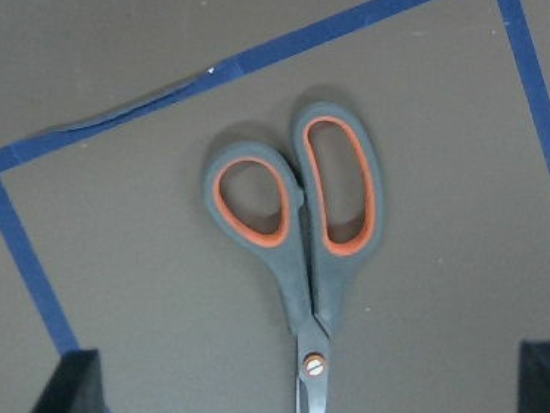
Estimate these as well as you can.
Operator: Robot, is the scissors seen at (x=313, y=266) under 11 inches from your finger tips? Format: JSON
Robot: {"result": true}
